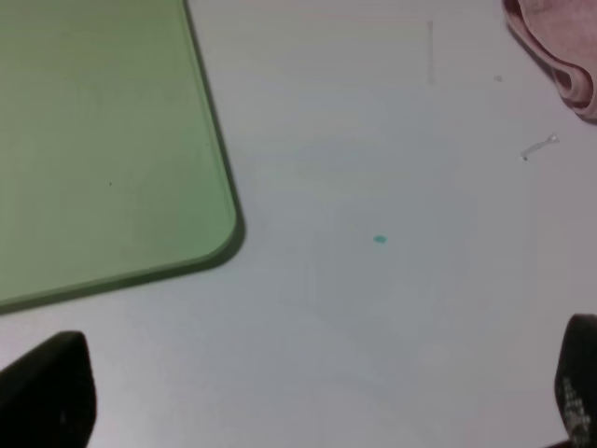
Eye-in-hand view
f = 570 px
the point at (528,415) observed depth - 34 centimetres.
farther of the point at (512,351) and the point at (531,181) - The point at (531,181).
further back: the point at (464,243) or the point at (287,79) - The point at (287,79).
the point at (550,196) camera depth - 43 centimetres.
